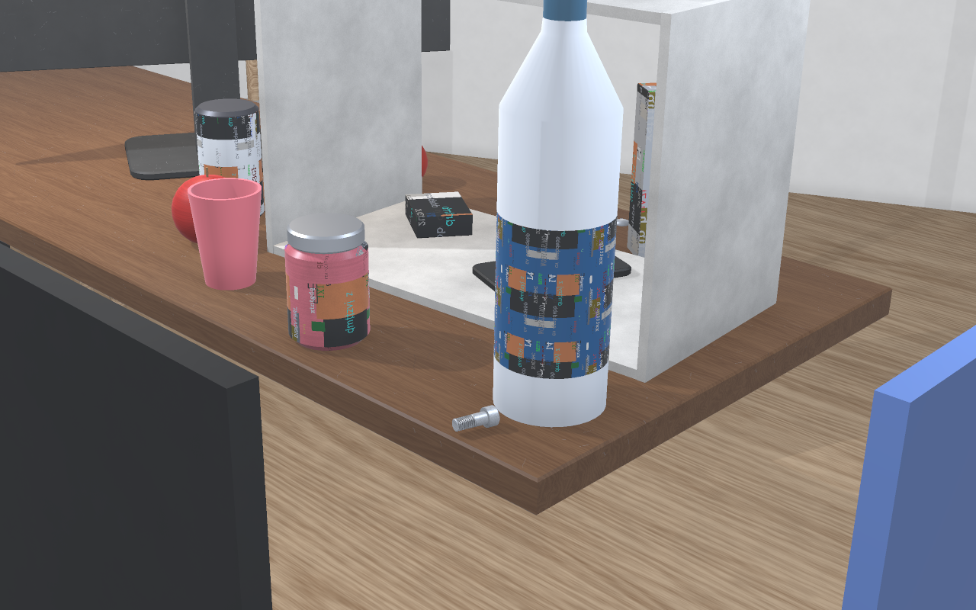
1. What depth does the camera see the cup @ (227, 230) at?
1159 mm.
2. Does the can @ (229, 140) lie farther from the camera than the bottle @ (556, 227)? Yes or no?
Yes.
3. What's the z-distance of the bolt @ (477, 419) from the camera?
938 mm.
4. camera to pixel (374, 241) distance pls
1293 mm.
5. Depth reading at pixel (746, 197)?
1078 mm.
